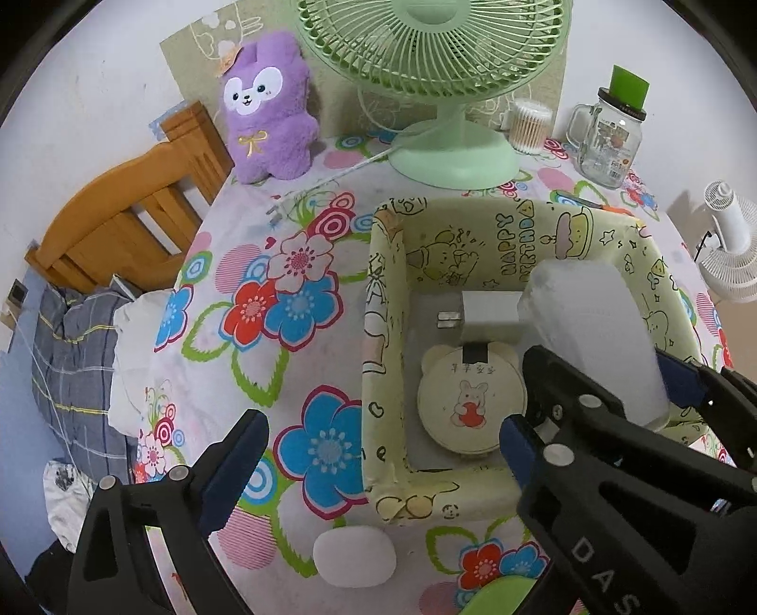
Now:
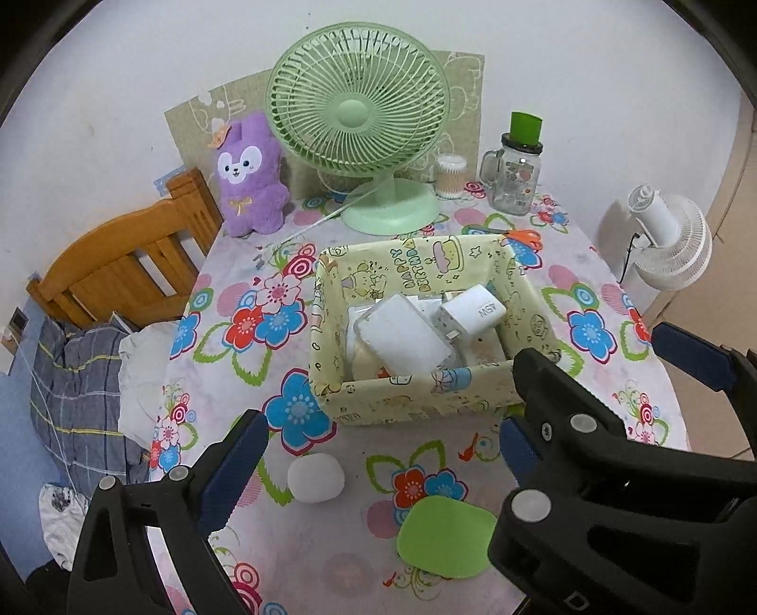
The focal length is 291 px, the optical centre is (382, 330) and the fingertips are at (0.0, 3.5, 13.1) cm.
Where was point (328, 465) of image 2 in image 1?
[373, 543]
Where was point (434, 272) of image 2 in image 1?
[547, 257]
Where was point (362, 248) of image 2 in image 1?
[447, 205]
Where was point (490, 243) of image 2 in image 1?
[626, 228]
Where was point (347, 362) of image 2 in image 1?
[408, 383]
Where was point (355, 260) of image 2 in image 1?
[434, 224]
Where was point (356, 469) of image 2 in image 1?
[411, 543]
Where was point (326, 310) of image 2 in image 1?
[387, 299]
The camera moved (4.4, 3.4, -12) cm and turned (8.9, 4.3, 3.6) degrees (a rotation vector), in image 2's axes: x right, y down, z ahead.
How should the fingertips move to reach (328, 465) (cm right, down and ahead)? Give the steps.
Same point in image 1: (373, 543)
Lens distortion: too large to triangulate
Estimated depth ~ 24.4 cm
Right of the camera ~ -5.0 cm
Down from the camera ~ 12.4 cm
Offset = (right, down, depth) - fingertips = (-5.0, 12.4, 24.4) - (0.0, 3.5, 13.1) = (-5.0, 8.9, 11.3) cm
Between the fingers? no
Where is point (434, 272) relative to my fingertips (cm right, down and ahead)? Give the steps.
Same point in image 1: (547, 257)
Lens distortion: too large to triangulate
Estimated depth ~ 31.3 cm
Right of the camera ~ 5.8 cm
Down from the camera ~ -6.4 cm
Offset = (right, down, depth) - fingertips = (5.8, -6.4, 31.3) - (0.0, 3.5, 13.1) = (5.8, -9.9, 18.2) cm
Between the fingers? no
